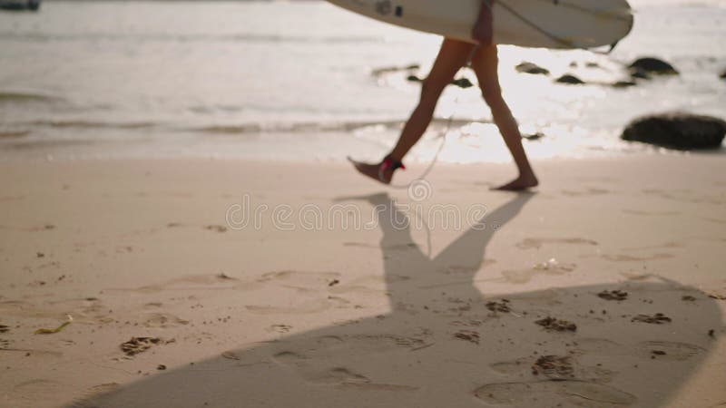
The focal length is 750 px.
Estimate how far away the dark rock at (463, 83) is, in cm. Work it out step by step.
Opposite edges: (452, 80), (473, 85)
True size ≈ 33.9 cm
Size in pixels = √((473 - 452)² + (85 - 80)²) = 22 px
Depth = focal length · true size / size in pixels = 750 · 33.9 / 22 = 1155.7 cm
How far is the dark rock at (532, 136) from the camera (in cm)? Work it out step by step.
Opposite edges: (523, 138), (544, 134)
True size ≈ 20.9 cm
Size in pixels = √((544 - 523)² + (138 - 134)²) = 21 px
Depth = focal length · true size / size in pixels = 750 · 20.9 / 21 = 746.4 cm
